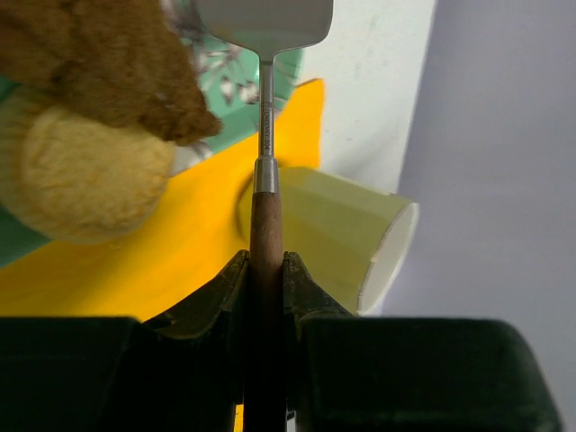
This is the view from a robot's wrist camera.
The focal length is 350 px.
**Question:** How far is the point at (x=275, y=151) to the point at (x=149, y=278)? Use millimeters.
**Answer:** 130 mm

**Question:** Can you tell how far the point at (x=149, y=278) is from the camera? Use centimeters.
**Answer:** 21.8 cm

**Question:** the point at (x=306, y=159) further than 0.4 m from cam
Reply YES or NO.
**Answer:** NO

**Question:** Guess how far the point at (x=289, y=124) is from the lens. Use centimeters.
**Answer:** 27.3 cm

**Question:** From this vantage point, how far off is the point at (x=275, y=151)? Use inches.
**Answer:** 10.7 in

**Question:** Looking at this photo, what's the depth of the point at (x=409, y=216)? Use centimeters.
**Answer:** 24.7 cm

